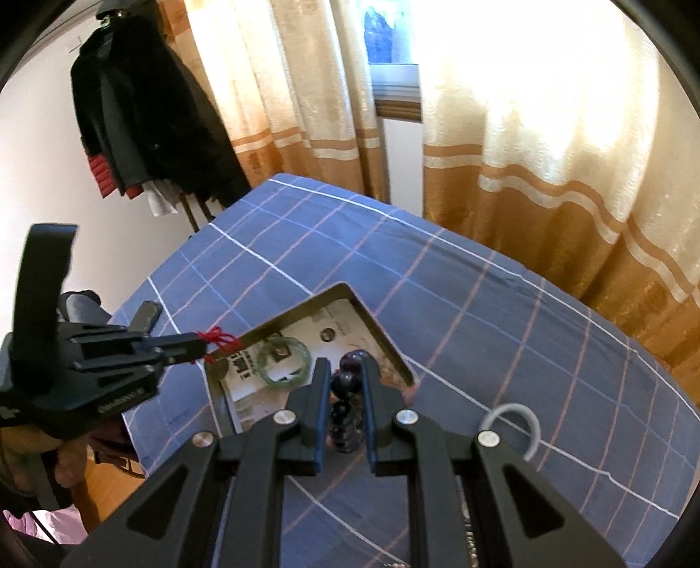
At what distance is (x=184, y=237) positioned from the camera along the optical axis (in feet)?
4.552

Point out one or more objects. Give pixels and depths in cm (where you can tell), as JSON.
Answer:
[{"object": "box", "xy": [333, 293], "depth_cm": 31.6}, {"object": "purple beads", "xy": [348, 389], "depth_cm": 11.2}, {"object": "red cord", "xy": [219, 341]}]

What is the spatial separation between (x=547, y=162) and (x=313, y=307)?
1.815 feet

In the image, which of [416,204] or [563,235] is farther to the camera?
[416,204]

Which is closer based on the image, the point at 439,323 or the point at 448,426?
the point at 448,426

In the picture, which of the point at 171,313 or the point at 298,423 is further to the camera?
the point at 171,313

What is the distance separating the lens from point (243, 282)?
15.74 inches

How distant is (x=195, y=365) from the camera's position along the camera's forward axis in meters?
0.326

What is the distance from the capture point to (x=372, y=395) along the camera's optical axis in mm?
86

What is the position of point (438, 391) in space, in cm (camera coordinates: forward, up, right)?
(25.9, -9.9, 10.2)

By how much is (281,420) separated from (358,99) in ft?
2.625

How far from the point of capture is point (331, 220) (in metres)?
0.443

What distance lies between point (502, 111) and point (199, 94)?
107.8 cm

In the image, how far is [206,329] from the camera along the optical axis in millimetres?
359

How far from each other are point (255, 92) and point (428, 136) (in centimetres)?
67.9

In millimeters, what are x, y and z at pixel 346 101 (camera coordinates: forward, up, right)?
(570, 520, 12)

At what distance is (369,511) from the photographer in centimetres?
19.7

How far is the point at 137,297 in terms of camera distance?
1.444 ft
